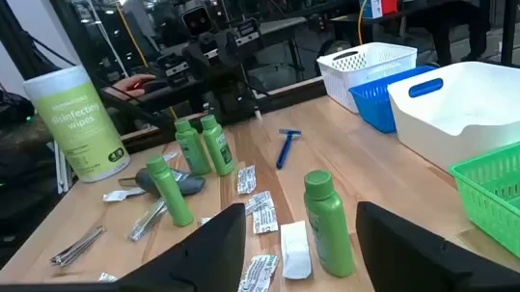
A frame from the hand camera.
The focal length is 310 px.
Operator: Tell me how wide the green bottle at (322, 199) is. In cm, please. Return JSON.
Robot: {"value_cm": 2.8}
